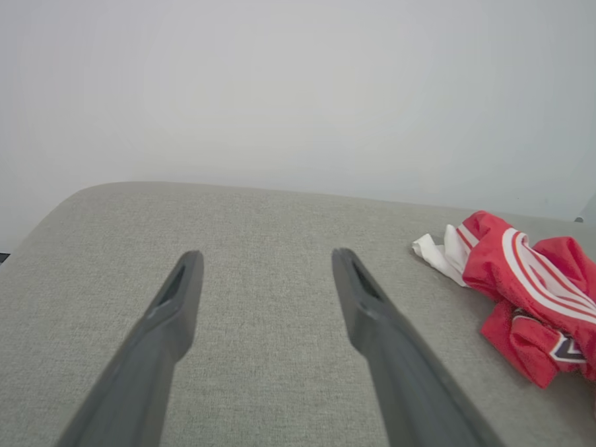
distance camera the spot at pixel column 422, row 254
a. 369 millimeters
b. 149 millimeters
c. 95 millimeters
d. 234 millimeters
a
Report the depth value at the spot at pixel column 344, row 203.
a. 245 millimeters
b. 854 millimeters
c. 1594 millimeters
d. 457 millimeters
d
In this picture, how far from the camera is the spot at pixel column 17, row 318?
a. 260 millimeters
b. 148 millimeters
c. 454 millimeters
a
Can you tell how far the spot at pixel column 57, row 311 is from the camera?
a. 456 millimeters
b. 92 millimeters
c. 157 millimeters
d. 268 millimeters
d
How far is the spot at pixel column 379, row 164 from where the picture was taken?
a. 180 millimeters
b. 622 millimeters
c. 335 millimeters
b
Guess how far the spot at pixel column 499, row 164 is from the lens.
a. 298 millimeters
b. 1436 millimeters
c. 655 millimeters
c
